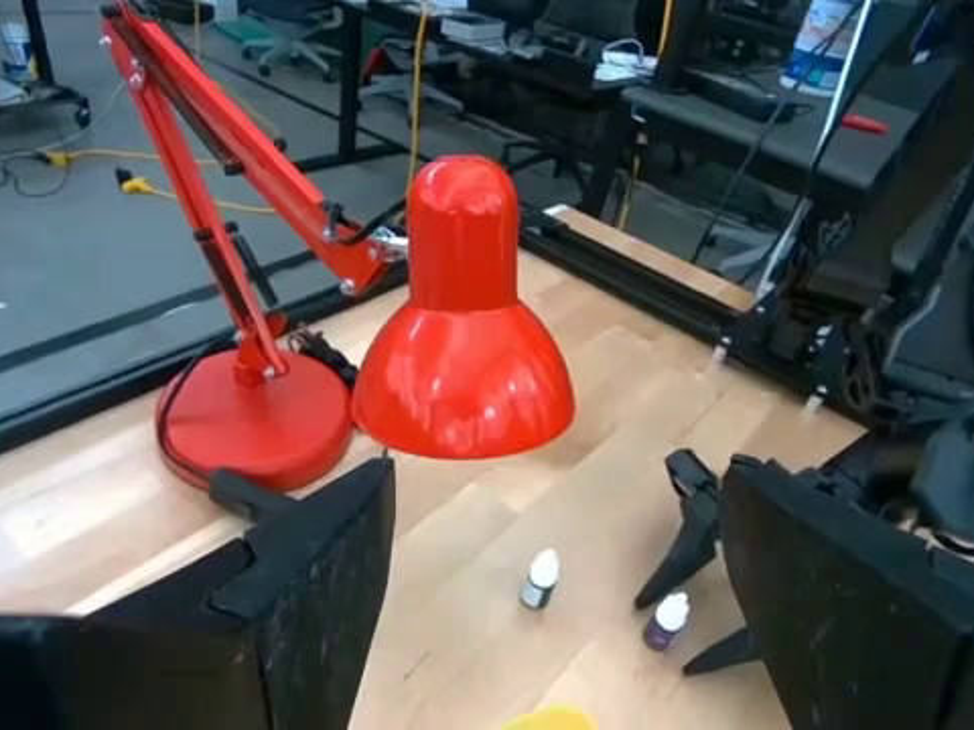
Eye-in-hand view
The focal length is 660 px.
Hit the white cap at pixel column 674, row 609 sideways toward the nearest side edge of the frame. Which way is that, right or left?
right
In the camera image, if the gripper moves a little to the right, is it moving away from or toward the white cap at pixel column 674, row 609?
toward
